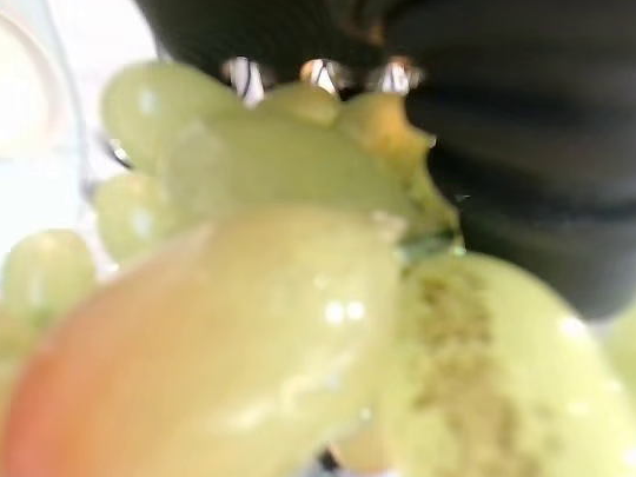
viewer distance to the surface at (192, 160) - 7.3 cm
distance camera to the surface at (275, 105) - 7.6 cm
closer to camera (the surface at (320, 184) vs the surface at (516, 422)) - the surface at (516, 422)
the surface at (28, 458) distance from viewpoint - 5.7 cm
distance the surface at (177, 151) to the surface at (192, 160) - 0.5 cm
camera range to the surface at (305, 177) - 6.9 cm
